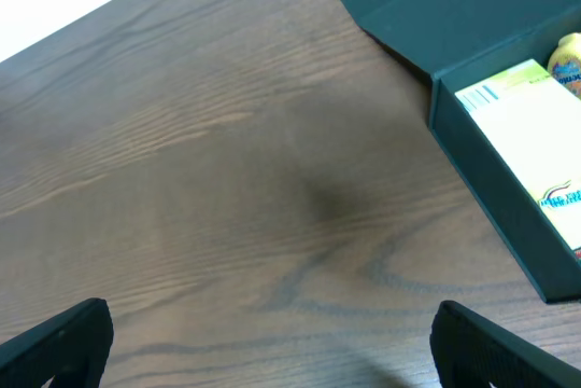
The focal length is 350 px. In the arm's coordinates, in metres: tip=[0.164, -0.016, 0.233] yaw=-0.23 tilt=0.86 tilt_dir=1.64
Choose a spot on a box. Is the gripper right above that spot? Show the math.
Box: at (431, 41)
Going straight down, the gripper lands at: (357, 323)
Offset right in the picture: about 0.101 m
Offset up in the picture: about 0.282 m
Picture right, in the arm's axes = (cos(yaw), sin(yaw)) = (cos(-0.23), sin(-0.23)) = (0.974, -0.228)
Picture up, in the arm's axes = (-sin(yaw), cos(yaw)) = (0.228, 0.974)
Move = offset right * picture right + offset up * picture up = 0.101 * (0.974, -0.228) + 0.282 * (0.228, 0.974) = (0.163, 0.252) m
New position = tip + move = (0.164, -0.016) + (0.163, 0.252) = (0.327, 0.236) m
Length of the move = sqrt(0.163^2 + 0.252^2) = 0.300 m
Lined up (within 0.02 m)? 0.300 >= 0.02, so no
